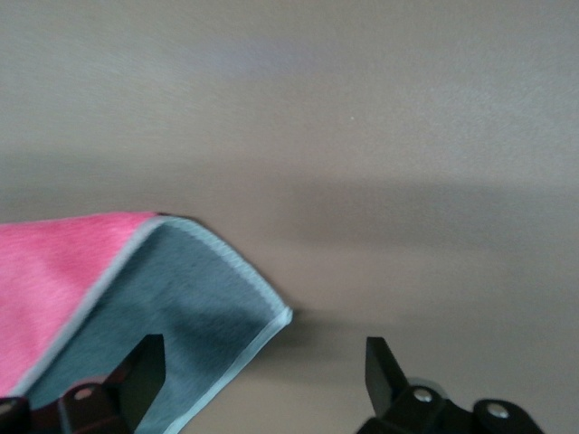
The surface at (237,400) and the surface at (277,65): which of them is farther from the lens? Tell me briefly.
the surface at (237,400)
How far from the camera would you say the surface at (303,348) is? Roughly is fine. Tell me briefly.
Depth: 7 in.
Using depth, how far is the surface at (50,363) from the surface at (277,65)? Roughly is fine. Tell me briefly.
7 in or so.
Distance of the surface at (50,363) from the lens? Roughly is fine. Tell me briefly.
Approximately 7 in.
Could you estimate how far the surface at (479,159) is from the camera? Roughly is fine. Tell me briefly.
About 6 in from the camera.
